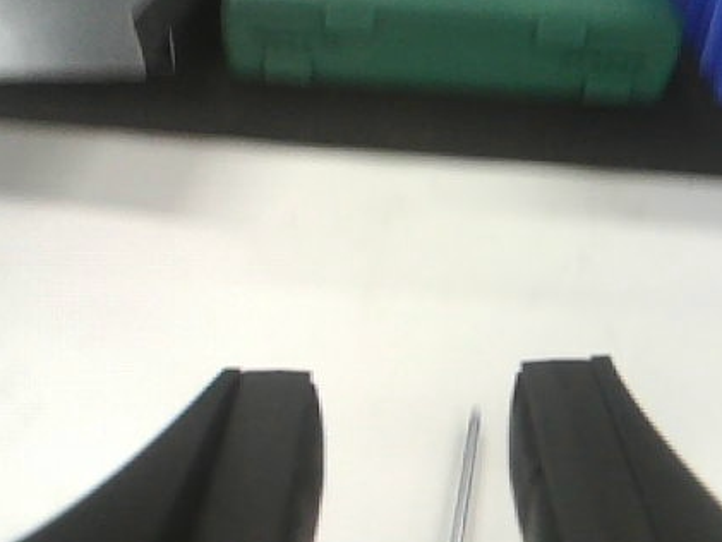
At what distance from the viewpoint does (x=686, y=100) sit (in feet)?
2.151

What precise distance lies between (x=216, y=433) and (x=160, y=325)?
1.392ft

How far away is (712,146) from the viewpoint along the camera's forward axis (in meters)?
0.637

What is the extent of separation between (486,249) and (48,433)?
0.285 metres

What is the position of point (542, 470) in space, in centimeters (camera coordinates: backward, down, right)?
(-8.9, 2.1, 1.9)

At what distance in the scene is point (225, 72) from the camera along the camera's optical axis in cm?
65.5

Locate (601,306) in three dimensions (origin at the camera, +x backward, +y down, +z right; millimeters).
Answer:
(-531, 22, 152)

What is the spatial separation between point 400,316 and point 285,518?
1.422 feet

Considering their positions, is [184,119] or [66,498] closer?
[66,498]

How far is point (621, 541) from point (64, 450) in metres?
0.408

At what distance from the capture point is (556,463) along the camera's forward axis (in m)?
0.090

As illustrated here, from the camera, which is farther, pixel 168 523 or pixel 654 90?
pixel 654 90

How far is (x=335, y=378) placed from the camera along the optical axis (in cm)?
48.1

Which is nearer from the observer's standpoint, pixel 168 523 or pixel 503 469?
pixel 168 523

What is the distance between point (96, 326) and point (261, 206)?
0.143 m

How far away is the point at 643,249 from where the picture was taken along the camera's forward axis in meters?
0.574

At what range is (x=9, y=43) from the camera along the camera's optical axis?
2.010 ft

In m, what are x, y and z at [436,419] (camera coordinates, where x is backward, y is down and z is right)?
(-0.461, 0.079, 0.041)

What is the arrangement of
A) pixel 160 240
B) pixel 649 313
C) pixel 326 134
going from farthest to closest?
pixel 326 134 > pixel 160 240 > pixel 649 313

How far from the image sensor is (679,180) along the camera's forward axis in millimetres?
637

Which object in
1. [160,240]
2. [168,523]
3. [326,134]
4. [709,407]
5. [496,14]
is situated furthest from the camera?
[326,134]

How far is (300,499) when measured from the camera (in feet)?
0.304

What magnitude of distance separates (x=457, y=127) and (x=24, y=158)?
0.319 m
